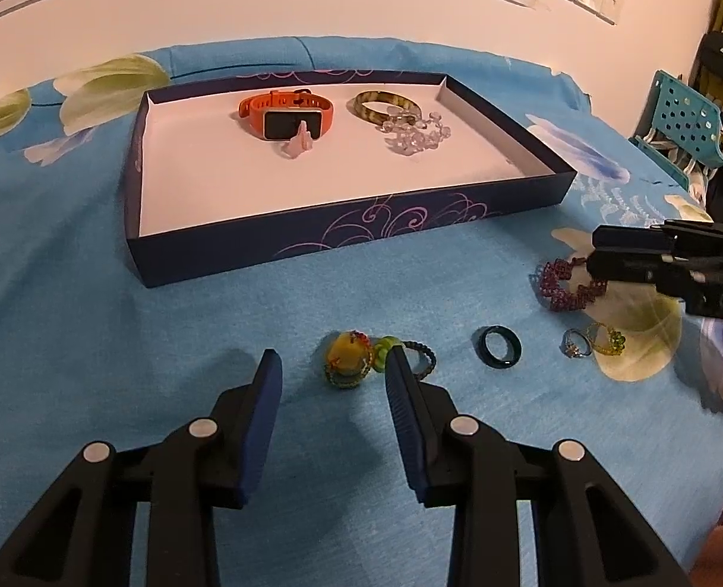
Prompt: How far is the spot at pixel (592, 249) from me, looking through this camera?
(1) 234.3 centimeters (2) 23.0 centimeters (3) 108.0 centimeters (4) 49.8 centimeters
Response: (2)

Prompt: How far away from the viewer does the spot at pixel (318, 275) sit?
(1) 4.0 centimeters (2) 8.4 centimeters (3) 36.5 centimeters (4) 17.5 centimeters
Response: (4)

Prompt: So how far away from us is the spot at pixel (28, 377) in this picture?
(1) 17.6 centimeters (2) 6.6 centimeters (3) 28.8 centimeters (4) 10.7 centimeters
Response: (4)

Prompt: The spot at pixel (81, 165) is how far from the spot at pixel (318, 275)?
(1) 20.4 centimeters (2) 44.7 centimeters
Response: (1)

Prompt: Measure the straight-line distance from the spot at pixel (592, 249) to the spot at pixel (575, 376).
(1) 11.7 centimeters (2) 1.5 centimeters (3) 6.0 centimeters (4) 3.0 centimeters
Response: (1)

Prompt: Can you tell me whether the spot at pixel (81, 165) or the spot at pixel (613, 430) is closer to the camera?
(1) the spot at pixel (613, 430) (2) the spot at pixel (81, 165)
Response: (1)

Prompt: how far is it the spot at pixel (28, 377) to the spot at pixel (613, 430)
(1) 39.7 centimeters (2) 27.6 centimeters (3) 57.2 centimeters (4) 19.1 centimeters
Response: (2)

